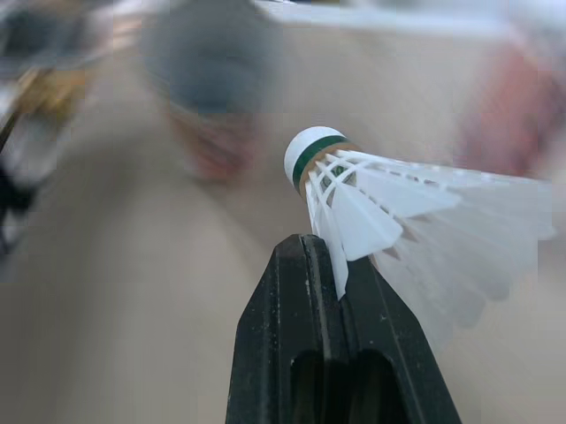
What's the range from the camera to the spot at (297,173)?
4.7 in
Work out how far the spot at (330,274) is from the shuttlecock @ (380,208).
1.1 in
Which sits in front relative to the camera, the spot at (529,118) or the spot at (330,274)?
the spot at (330,274)
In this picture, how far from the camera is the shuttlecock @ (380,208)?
3.5 in
